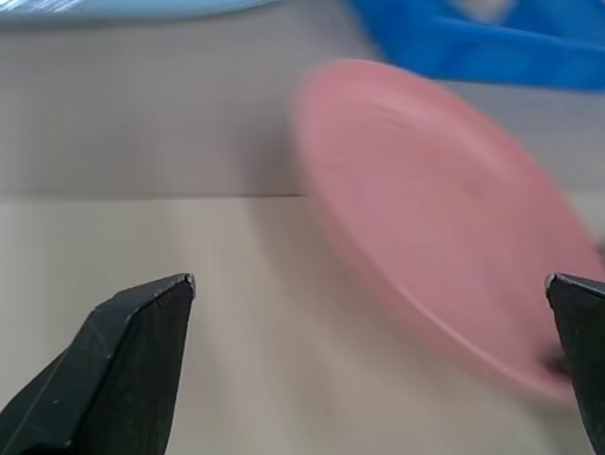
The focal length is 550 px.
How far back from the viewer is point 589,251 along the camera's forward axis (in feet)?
1.017

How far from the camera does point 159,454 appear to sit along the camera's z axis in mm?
79

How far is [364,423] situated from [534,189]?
0.662ft

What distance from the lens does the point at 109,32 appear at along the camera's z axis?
335 millimetres

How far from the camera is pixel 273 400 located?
0.756 feet

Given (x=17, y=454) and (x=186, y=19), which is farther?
(x=186, y=19)

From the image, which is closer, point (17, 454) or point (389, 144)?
point (17, 454)

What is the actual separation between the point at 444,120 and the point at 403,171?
0.215 ft

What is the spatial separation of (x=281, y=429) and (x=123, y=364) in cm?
16.9

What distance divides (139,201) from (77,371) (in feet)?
0.702

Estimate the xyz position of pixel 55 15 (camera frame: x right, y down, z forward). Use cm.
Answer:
(-13.6, -11.7, 31.4)

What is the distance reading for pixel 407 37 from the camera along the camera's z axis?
428 mm

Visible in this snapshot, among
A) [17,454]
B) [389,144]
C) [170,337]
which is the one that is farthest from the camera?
[389,144]

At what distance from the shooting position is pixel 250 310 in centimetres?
25.4

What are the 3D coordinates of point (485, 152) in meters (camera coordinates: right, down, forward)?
(0.122, -0.050, 0.362)

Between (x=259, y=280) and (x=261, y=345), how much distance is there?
35 mm

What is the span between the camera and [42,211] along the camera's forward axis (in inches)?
9.77

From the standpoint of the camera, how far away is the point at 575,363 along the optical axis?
89 mm

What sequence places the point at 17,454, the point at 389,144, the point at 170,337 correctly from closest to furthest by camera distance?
1. the point at 17,454
2. the point at 170,337
3. the point at 389,144

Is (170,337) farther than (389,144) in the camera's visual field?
No

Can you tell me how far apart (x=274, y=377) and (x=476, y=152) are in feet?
0.697

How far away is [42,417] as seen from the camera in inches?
2.40

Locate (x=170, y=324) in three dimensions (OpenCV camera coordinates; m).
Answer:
(-0.021, 0.016, 0.088)
